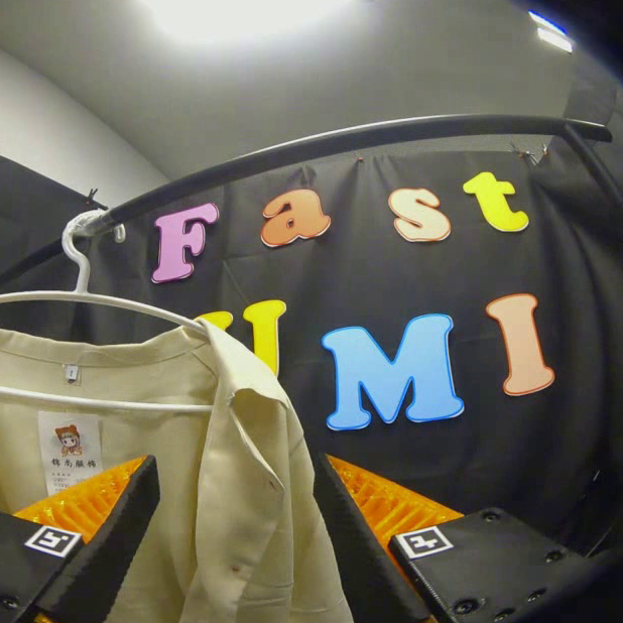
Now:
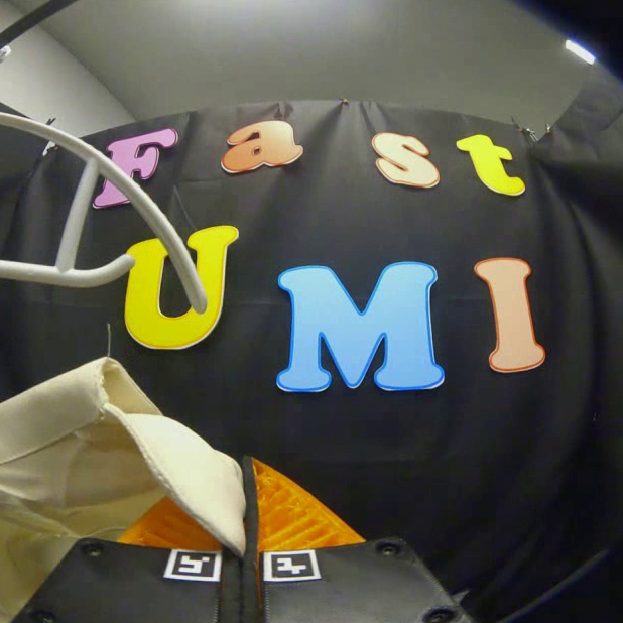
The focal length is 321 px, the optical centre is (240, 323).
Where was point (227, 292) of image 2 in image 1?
[281, 358]
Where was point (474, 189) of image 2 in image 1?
[482, 232]
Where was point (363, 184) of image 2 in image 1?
[385, 246]
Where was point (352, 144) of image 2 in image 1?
[371, 205]
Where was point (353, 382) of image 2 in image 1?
[389, 418]
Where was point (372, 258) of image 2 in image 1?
[398, 314]
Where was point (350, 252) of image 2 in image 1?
[379, 311]
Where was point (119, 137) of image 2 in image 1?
[163, 211]
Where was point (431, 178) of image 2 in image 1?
[444, 230]
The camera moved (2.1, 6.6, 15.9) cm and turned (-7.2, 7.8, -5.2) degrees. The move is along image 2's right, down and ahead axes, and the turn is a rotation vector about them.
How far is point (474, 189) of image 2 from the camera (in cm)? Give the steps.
Match in image 1: (482, 232)
Lens distortion: too large to triangulate
Estimated depth ≈ 59.8 cm
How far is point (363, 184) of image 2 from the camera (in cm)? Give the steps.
Match in image 1: (385, 246)
Lens distortion: too large to triangulate
Estimated depth ≈ 67.7 cm
